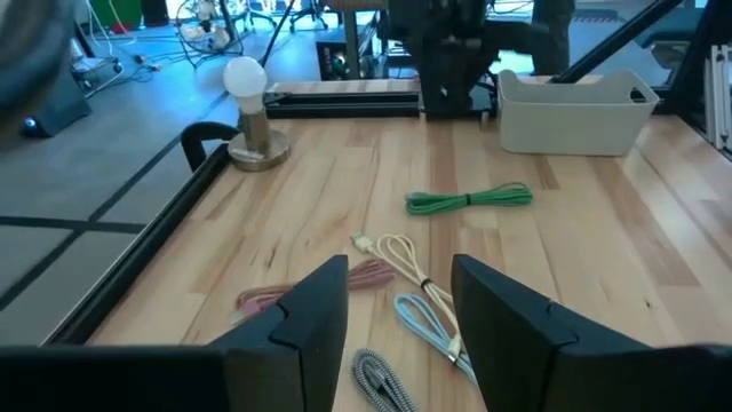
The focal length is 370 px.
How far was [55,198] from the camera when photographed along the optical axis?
2165mm

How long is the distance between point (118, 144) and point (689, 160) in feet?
10.340

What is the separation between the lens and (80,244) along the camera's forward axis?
182.0 centimetres

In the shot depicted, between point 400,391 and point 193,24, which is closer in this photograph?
point 400,391

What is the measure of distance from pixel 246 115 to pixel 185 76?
12.487 feet

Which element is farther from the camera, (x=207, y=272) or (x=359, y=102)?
(x=359, y=102)

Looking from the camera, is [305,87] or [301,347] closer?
[301,347]

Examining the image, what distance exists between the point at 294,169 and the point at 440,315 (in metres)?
0.327

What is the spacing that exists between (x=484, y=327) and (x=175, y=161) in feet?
8.804

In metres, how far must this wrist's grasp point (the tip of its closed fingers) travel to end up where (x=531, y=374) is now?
0.050

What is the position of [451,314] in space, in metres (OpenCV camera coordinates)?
(0.076, 0.096, 0.340)

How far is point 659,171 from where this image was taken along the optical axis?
493mm

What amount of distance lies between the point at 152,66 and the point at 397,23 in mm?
4371

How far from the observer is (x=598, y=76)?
2.058 ft

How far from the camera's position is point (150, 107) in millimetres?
3171

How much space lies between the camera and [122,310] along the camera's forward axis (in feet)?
1.245

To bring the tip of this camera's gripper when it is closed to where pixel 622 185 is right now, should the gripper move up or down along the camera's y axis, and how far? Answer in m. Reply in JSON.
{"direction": "up", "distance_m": 0.050}

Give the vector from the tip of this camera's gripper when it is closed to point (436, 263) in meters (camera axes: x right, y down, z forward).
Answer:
(0.063, 0.039, 0.289)

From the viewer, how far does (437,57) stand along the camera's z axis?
409mm

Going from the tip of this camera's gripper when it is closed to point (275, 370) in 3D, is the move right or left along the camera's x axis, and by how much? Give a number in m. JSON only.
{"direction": "left", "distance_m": 0.022}

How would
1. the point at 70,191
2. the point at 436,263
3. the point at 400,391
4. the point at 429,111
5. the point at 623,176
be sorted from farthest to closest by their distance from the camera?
the point at 70,191, the point at 429,111, the point at 623,176, the point at 436,263, the point at 400,391

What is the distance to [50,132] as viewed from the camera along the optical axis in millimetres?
2852

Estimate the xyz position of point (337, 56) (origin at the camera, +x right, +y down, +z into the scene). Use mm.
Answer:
(-205, -1028, 2482)

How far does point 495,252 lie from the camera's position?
405 millimetres

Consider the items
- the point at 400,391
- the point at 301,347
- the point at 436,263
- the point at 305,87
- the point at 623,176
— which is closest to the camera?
the point at 301,347

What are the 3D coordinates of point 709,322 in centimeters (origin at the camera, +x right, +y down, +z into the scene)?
(29.7, 9.8, 32.0)

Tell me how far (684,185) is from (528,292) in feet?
1.753
